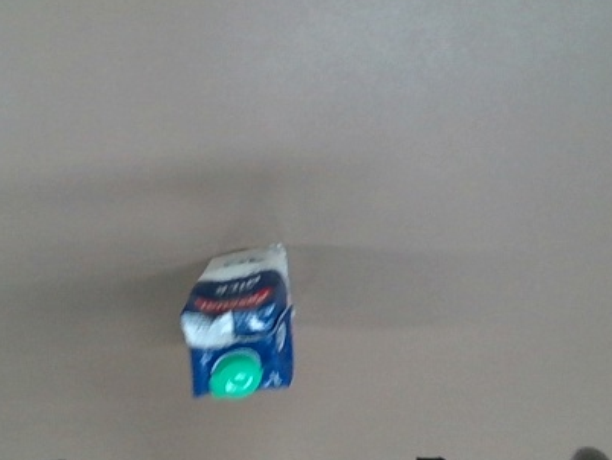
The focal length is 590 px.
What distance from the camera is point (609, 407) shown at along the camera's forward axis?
2.045ft

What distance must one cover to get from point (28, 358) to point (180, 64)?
0.35m

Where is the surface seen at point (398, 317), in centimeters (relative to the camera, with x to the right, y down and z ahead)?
(9.3, 8.9, 60.0)

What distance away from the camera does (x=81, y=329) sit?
1.974ft

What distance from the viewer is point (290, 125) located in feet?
1.82

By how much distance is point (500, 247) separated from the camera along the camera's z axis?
0.58m

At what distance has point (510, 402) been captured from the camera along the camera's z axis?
0.62m

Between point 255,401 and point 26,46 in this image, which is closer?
point 26,46

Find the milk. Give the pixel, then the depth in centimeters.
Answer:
(238, 325), 39.2 centimeters

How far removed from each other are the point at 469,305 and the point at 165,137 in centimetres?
34.2

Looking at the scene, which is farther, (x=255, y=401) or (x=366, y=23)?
(x=255, y=401)

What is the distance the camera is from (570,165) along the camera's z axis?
565 mm

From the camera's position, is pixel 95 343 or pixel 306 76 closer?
pixel 306 76

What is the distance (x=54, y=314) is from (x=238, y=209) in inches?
8.85

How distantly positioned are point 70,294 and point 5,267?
71mm

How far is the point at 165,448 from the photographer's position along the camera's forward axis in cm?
63.4

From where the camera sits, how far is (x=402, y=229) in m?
0.58

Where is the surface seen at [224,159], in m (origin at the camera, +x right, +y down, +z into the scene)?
(-0.078, -0.067, 0.562)
